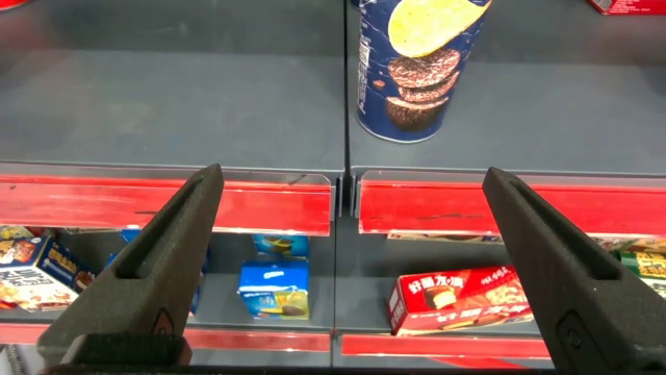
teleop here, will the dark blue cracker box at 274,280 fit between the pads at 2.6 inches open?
no
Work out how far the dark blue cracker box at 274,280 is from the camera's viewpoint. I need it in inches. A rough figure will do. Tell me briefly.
Its depth is about 19 inches.
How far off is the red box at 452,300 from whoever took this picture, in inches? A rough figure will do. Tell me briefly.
19 inches from the camera.
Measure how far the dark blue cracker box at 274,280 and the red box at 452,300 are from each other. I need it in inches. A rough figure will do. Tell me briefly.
Estimated: 10 inches.
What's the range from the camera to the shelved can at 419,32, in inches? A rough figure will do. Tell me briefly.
Maybe 8 inches.
